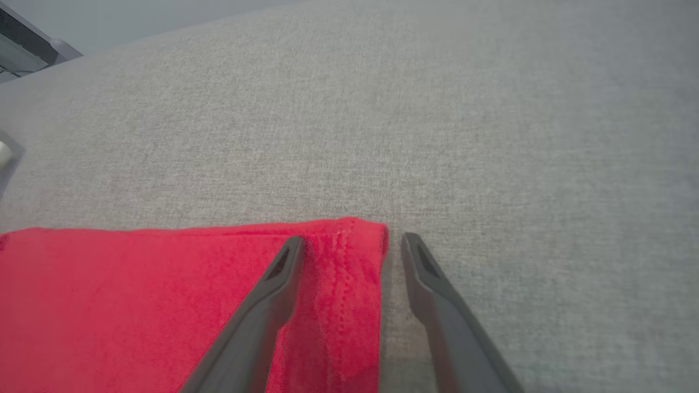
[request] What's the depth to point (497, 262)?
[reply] 0.090 m
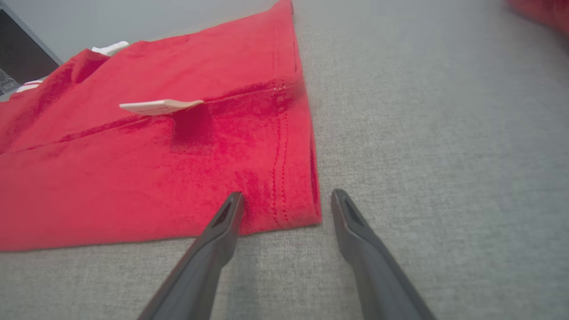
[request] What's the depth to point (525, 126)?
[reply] 0.101 m
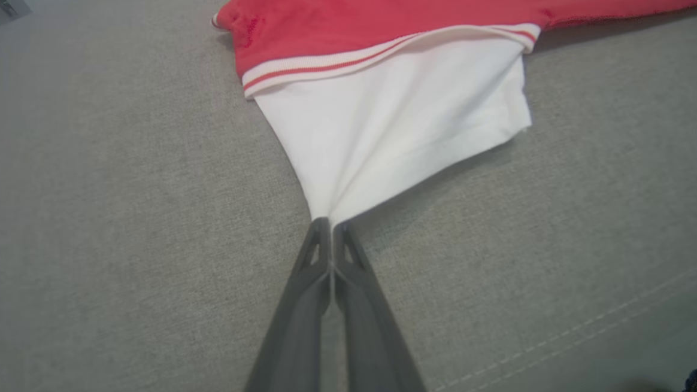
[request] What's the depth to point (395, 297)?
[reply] 0.123 m
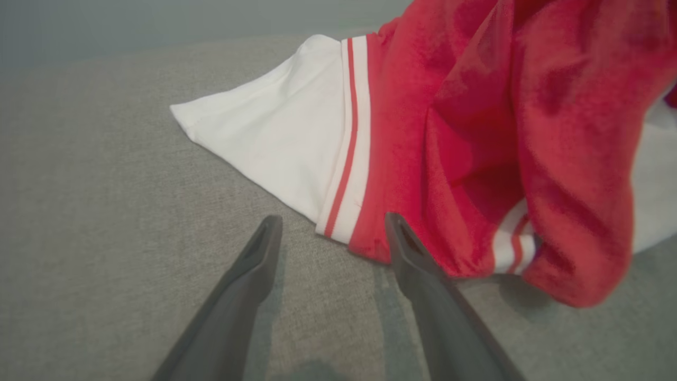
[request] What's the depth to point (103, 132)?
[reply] 0.134 m
